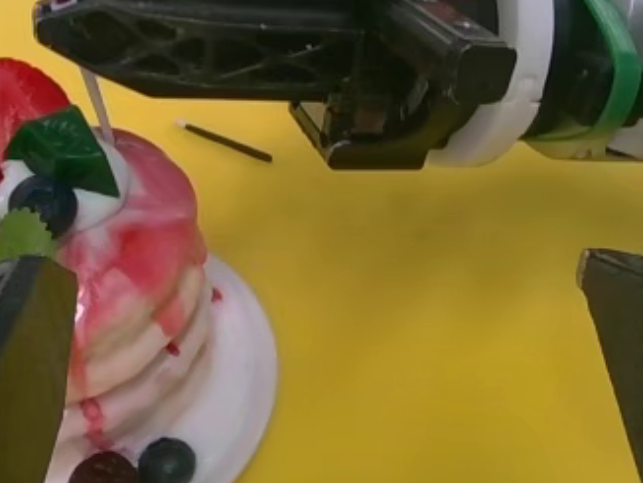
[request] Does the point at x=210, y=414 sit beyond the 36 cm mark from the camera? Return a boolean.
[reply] False
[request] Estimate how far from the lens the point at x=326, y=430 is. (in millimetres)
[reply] About 231 mm.
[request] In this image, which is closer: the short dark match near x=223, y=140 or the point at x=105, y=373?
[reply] The point at x=105, y=373.
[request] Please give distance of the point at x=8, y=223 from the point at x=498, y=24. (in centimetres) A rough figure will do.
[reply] About 12 cm.
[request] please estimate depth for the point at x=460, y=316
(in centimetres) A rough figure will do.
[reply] About 26 cm.
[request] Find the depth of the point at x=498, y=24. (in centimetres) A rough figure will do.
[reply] About 19 cm.
